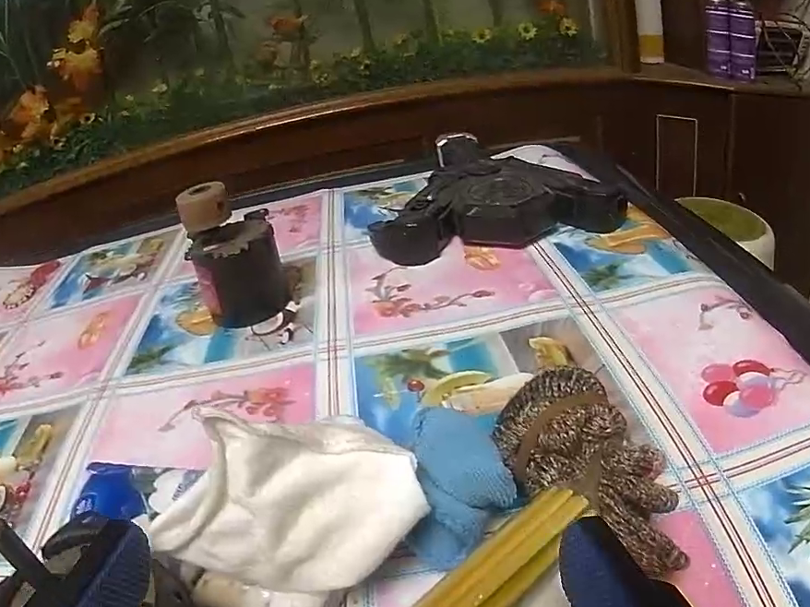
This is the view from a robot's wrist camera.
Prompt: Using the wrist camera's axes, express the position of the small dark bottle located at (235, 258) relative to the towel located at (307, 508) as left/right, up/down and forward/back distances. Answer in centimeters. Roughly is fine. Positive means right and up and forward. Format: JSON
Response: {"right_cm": -6, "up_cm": 11, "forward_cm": 18}

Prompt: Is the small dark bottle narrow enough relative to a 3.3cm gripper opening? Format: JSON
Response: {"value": false}

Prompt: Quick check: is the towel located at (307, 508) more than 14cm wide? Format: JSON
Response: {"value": false}

